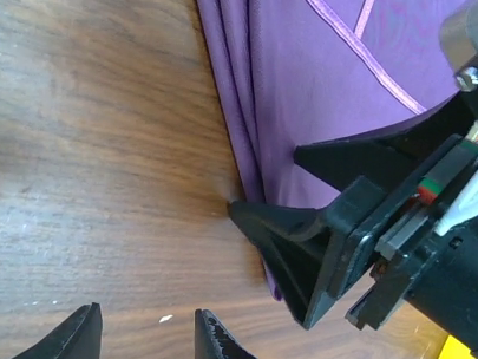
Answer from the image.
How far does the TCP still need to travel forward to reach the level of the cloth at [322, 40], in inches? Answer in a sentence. Measured along the approach axis, the fingertips are short of the cloth by 7.2 inches.
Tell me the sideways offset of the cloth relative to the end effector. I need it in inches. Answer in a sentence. The lateral shift required before the jaws line up with the cloth is 3.9 inches to the right.
